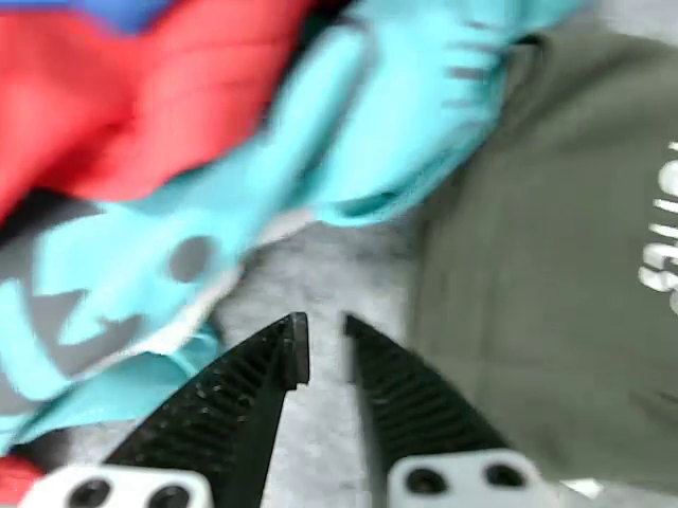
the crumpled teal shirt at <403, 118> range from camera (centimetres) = 10
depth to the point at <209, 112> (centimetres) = 9
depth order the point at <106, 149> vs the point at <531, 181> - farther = point at <531, 181>
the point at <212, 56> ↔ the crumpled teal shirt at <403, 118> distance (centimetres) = 4
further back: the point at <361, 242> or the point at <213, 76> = point at <361, 242>
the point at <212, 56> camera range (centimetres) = 9
